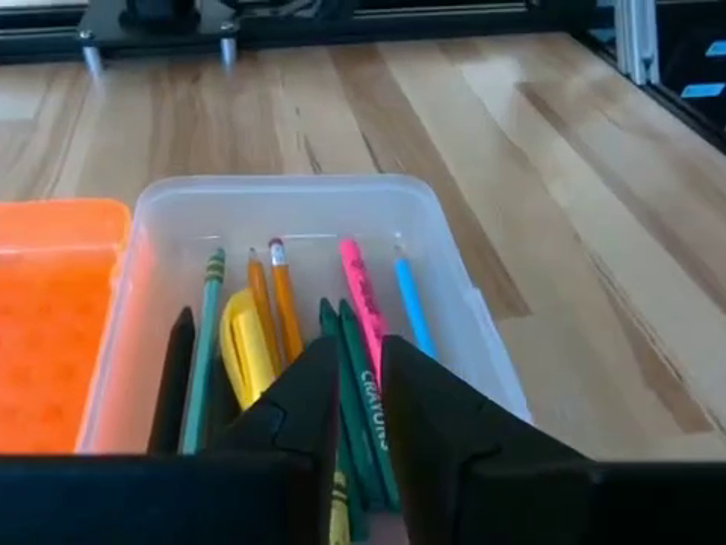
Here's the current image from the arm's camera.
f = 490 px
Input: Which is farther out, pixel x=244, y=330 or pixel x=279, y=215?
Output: pixel x=279, y=215
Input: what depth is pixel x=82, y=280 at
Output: 8.6 in
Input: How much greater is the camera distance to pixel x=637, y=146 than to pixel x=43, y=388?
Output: 6.0 in
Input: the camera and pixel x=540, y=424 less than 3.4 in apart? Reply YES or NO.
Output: NO
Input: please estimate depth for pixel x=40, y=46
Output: 14.6 in
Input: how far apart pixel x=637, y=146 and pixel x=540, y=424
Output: 8.9 in
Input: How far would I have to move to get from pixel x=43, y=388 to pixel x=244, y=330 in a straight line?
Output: 3.2 in
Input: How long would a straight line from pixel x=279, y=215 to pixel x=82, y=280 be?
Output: 3.8 in
